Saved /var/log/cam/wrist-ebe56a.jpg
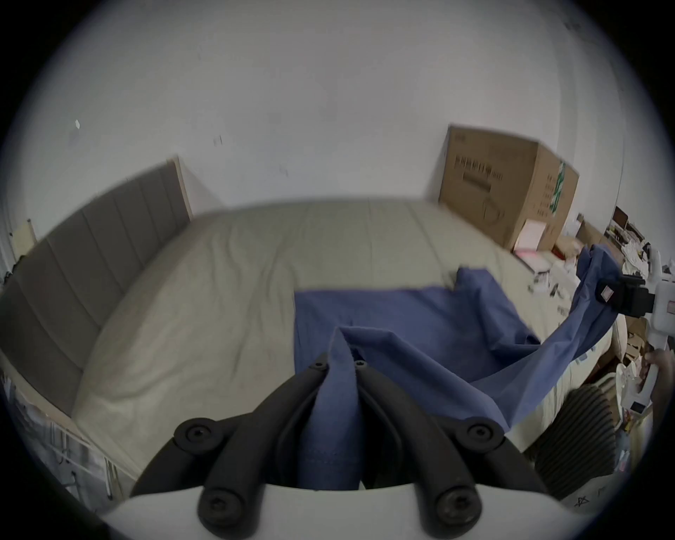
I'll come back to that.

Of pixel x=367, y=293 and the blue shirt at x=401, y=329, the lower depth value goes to the blue shirt at x=401, y=329.
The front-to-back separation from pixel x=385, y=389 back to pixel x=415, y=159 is 89.0 cm.
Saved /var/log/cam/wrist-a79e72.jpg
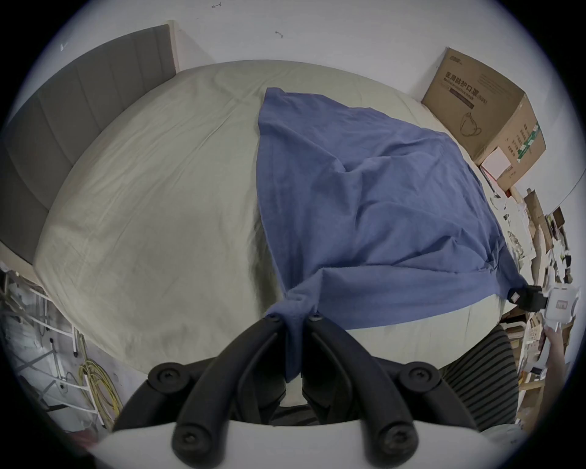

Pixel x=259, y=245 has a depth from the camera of 16.7 cm.
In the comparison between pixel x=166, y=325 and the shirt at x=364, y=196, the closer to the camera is pixel x=166, y=325.
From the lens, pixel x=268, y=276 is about 15.7 cm away.
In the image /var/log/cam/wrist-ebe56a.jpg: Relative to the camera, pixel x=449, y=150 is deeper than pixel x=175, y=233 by 14.8 cm.
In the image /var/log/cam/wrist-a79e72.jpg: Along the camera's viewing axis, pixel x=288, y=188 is 19.4 cm out.
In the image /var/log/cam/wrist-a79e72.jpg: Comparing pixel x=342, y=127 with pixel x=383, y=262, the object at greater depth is pixel x=342, y=127.
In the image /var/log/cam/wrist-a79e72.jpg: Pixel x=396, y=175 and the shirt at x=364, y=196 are 8.8 cm apart.
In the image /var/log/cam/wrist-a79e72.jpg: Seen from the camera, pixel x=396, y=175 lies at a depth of 22.6 cm.
